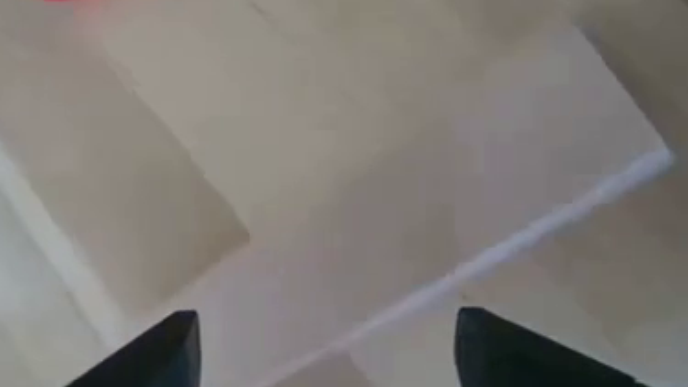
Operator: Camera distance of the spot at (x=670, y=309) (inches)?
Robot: 4.5 inches
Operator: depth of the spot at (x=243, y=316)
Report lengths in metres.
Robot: 0.147 metres
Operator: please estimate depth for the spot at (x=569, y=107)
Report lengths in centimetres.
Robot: 11.7 centimetres
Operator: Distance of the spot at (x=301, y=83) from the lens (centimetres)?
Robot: 13.5 centimetres
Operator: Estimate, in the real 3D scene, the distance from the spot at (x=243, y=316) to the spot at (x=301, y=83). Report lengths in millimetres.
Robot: 59 millimetres
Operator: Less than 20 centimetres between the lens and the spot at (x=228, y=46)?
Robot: Yes
